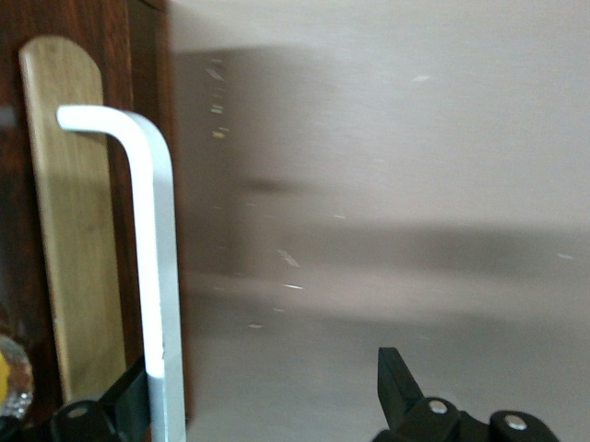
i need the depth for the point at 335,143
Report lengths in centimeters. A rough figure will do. 24 centimeters
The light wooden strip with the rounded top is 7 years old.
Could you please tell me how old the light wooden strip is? The light wooden strip is 7 years old.
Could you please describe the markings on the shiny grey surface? It has small, pale scratches or flecks scattered across it.
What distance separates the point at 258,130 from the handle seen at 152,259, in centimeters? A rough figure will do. 16 centimeters
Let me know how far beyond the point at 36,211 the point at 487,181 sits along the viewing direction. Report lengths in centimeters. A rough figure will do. 9 centimeters
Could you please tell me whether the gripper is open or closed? The gripper is open.
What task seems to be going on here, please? Reaching for or gripping a handle
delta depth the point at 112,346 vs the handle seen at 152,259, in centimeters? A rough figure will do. 4 centimeters
